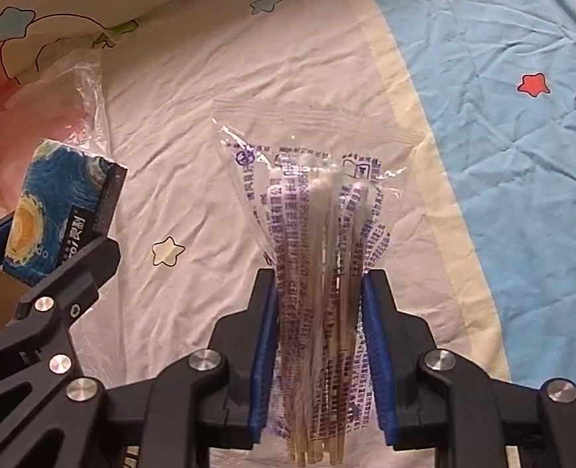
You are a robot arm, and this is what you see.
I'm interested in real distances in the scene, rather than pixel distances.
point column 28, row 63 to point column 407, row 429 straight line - 62.5 centimeters
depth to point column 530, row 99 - 30.0 centimeters
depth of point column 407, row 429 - 6.8 centimeters
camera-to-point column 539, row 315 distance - 26.5 centimeters
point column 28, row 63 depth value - 46.2 centimeters
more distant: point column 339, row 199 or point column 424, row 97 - point column 424, row 97
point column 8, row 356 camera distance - 9.9 centimeters
